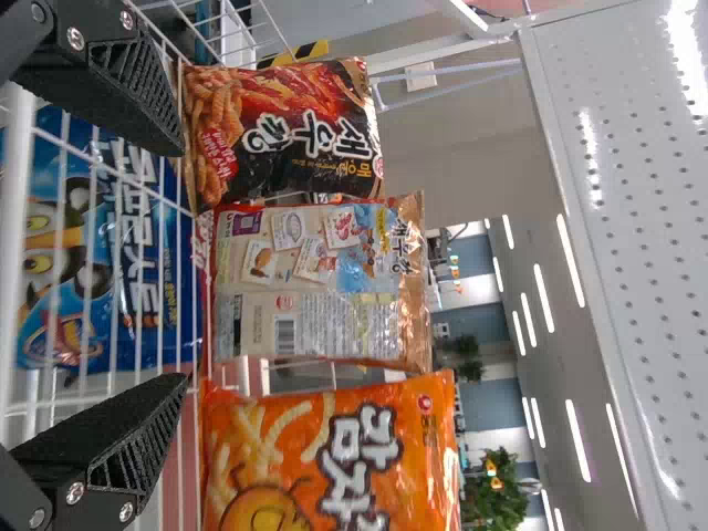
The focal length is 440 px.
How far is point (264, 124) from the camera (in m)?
0.41
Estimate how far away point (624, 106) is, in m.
0.41
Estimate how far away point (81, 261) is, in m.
0.39
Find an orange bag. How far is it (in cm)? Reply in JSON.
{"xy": [352, 459], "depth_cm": 35.0}
